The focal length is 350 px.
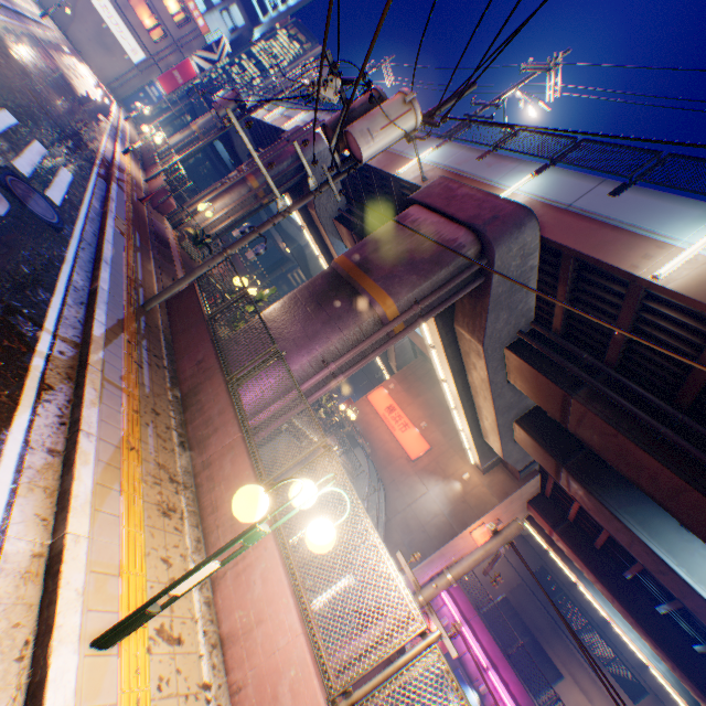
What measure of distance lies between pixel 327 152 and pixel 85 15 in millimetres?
36548

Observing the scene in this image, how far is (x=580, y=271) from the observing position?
9.25m

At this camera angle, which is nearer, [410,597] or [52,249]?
[410,597]

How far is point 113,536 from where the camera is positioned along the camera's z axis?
379 cm

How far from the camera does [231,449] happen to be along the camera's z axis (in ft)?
19.1

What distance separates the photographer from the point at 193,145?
34.7 metres

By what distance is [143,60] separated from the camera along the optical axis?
37781 millimetres

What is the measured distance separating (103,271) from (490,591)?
4594 cm

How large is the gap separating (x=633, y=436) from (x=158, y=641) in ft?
34.2

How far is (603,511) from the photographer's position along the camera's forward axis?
1295 centimetres

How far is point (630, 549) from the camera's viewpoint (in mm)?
13023

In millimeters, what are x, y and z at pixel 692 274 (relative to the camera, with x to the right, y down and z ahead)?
(6835, -1589, 7113)

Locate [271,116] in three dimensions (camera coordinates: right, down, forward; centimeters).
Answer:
(-647, -1887, 2816)

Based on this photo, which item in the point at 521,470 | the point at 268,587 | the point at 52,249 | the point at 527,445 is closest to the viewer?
the point at 268,587

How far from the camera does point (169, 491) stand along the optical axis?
16.6ft

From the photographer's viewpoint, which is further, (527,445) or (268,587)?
(527,445)

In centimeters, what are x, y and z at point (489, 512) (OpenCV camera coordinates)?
(806, 943, 2088)

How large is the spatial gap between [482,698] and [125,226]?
28111 millimetres

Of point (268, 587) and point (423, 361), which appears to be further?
point (423, 361)

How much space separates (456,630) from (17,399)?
21.4 ft

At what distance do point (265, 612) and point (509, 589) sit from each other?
44322 mm

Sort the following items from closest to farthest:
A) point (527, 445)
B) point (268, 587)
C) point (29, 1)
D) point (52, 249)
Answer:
point (268, 587) < point (52, 249) < point (527, 445) < point (29, 1)

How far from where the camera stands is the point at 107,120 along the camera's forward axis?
23.8 meters
